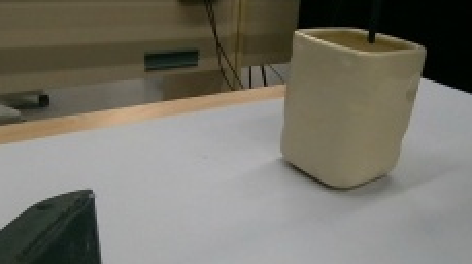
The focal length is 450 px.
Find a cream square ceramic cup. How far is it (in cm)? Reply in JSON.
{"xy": [355, 77], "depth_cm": 30.1}
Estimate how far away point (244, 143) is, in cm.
41.7
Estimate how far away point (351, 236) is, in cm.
29.7
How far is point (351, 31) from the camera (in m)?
0.37
